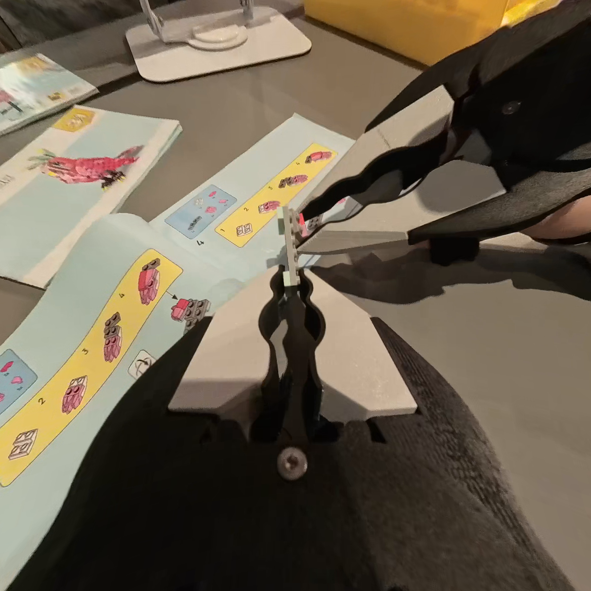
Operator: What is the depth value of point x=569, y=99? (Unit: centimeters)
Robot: Around 9.7 centimeters
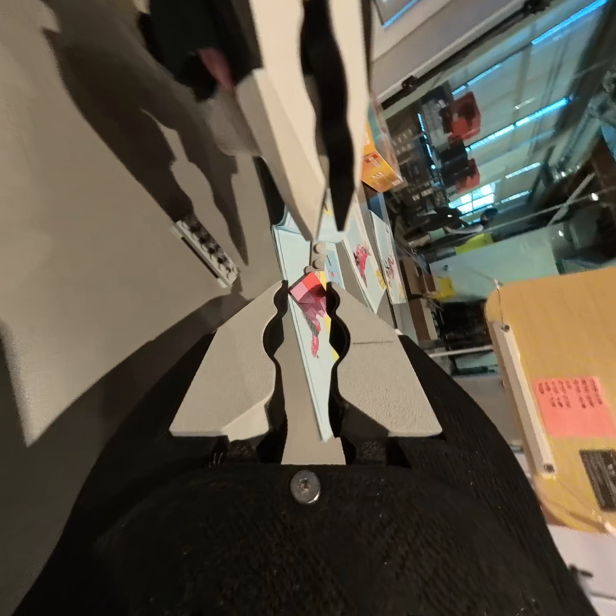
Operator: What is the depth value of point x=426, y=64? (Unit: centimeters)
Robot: Around 259.0 centimeters
